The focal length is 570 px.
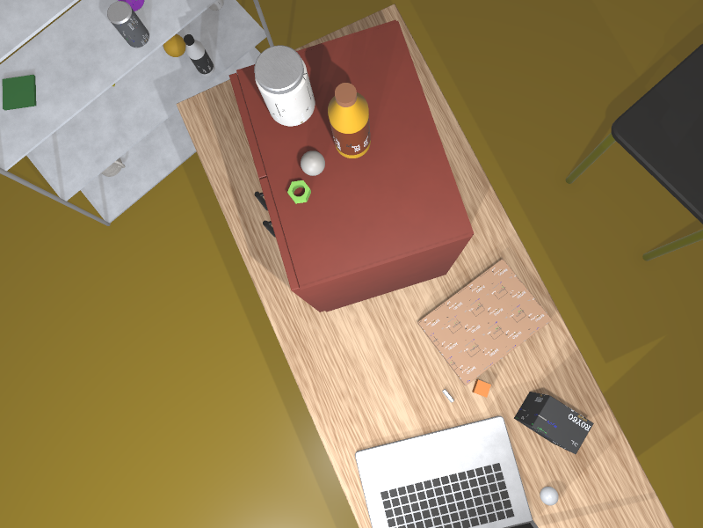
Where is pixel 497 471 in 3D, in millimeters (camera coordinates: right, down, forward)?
(312, 442, 1219)

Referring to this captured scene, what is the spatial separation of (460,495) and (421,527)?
0.106 m

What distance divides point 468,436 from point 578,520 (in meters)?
0.283

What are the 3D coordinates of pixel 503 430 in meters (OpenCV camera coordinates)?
(0.327, 0.360, 1.234)

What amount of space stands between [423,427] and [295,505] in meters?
0.901

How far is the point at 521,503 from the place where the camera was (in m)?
1.207

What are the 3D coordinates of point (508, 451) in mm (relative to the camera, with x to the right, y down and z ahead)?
(337, 401, 1226)

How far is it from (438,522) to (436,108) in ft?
3.073

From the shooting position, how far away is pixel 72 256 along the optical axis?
2.143 m

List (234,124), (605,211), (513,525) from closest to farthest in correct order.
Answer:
1. (513,525)
2. (234,124)
3. (605,211)

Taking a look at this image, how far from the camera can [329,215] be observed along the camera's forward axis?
928mm

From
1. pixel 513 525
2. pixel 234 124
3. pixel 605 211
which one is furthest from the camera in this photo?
pixel 605 211

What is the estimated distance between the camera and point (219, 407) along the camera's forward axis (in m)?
2.016

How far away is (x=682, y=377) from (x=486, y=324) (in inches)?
43.52

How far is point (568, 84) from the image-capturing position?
2.143m

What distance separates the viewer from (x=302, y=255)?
91.9 centimetres

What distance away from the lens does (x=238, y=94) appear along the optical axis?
0.974 meters

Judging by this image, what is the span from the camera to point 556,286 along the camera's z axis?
2019 millimetres

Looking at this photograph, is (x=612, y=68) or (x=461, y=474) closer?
(x=461, y=474)

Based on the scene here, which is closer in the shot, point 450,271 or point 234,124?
point 450,271

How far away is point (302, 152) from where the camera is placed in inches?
37.36

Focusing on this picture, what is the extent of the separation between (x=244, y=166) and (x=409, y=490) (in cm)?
83.1

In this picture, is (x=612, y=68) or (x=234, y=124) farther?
(x=612, y=68)
